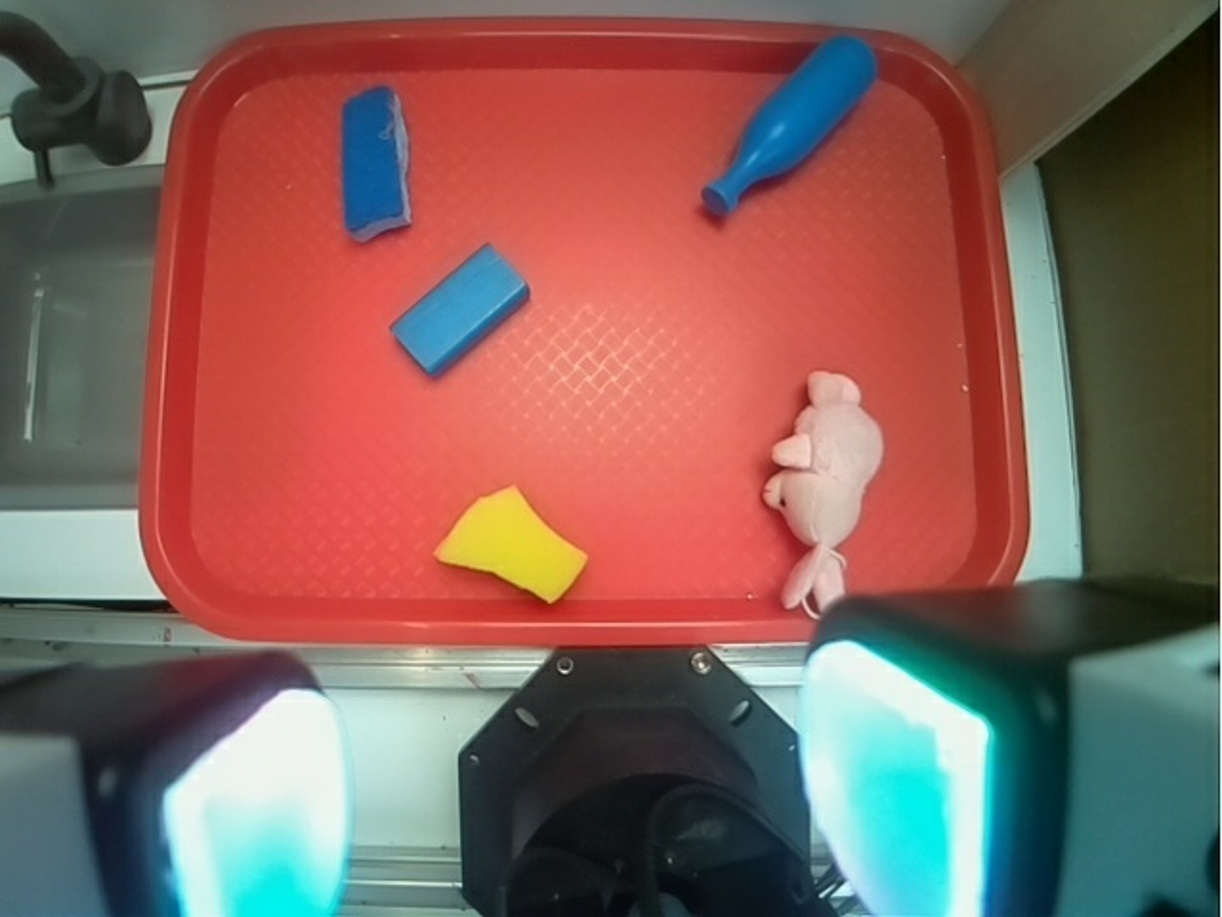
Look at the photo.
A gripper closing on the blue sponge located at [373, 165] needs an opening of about 0.031 m.
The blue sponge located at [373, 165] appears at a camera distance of 0.290 m.
